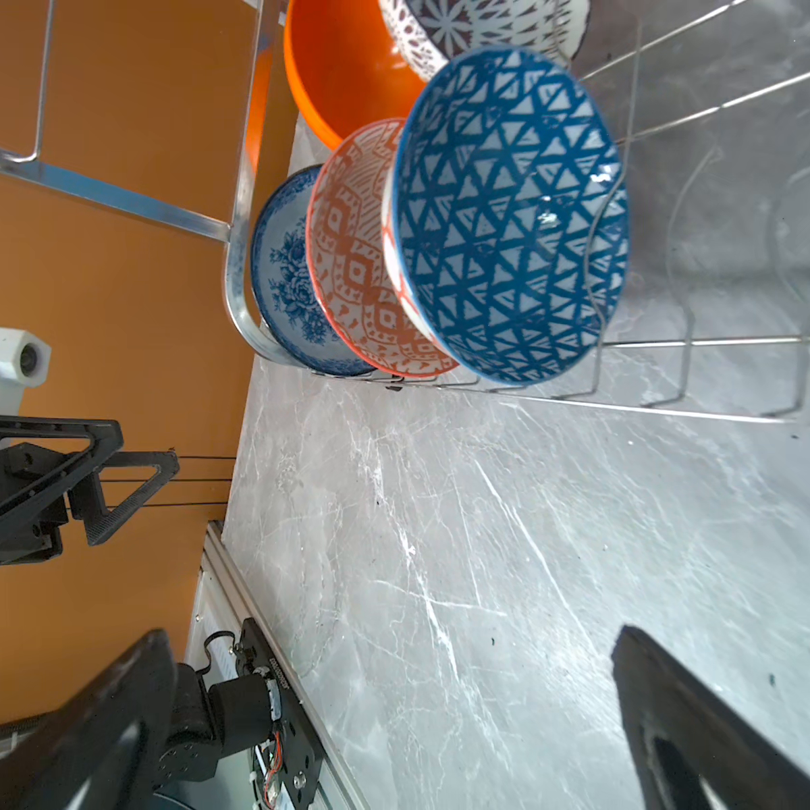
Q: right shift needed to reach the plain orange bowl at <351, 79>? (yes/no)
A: no
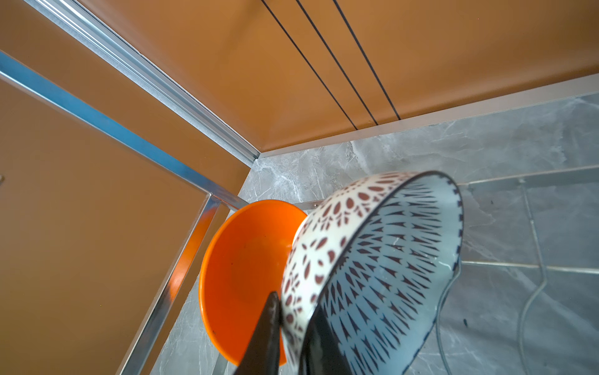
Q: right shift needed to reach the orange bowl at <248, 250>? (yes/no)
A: no
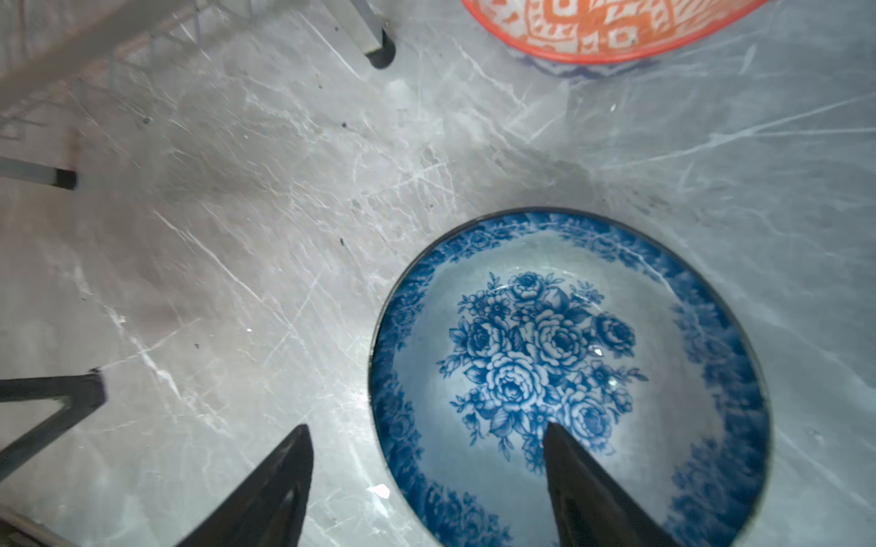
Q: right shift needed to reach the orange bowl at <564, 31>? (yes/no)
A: yes
